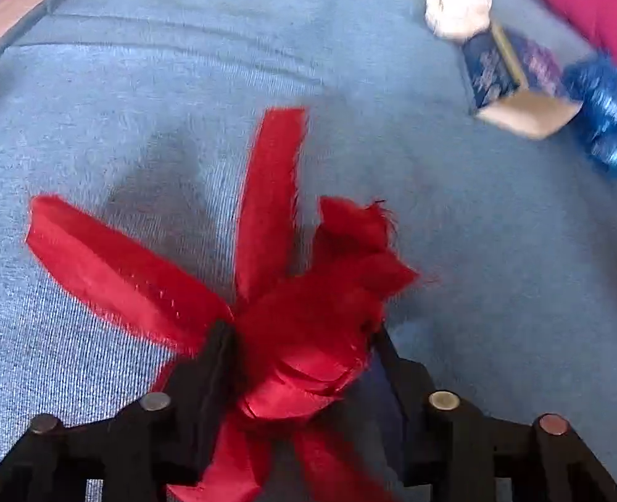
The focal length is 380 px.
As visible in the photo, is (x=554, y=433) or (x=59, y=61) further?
(x=59, y=61)

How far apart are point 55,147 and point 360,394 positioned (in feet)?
0.607

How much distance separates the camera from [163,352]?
0.414 feet

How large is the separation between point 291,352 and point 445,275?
8.8 centimetres

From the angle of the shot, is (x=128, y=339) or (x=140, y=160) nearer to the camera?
(x=128, y=339)

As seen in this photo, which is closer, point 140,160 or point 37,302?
point 37,302

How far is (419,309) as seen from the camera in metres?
0.148

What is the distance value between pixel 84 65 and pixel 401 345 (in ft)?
0.796

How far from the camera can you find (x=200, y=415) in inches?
2.97

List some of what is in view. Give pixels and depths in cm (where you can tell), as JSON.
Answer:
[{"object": "blue blanket", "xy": [171, 55], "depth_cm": 20.3}, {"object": "blue crumpled wrapper", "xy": [616, 125]}, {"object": "red ribbon scrap", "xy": [295, 304], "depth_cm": 11.0}, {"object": "small carton", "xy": [517, 81], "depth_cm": 19.3}]

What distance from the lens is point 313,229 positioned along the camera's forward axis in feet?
0.519

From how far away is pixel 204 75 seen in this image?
0.197 meters

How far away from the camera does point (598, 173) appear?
0.213 meters

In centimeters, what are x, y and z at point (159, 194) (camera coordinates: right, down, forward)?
(-6.5, -2.5, 15.6)

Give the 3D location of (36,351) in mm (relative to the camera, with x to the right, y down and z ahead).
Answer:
(-105, 41, 116)

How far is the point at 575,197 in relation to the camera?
7.76 inches

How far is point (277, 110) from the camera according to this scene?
0.180 meters

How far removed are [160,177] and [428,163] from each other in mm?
135
